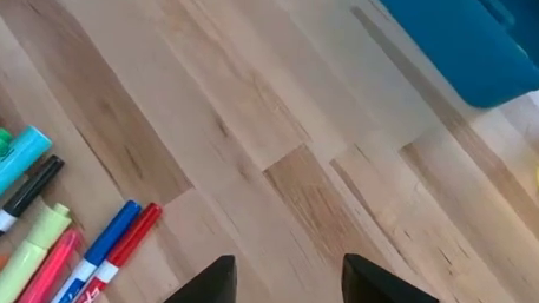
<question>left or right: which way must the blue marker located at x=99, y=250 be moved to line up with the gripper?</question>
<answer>right</answer>
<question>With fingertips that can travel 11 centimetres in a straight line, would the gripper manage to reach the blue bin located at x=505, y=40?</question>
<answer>no</answer>
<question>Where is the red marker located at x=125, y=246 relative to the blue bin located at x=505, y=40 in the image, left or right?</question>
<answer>left</answer>
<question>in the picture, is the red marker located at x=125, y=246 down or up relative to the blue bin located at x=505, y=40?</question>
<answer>down</answer>
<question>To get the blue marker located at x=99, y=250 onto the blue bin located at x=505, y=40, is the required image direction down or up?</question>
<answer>up</answer>
